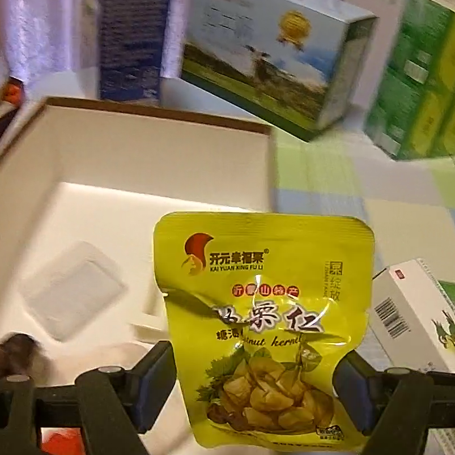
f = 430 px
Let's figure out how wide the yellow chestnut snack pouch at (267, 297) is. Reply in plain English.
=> I'd estimate 68 mm.
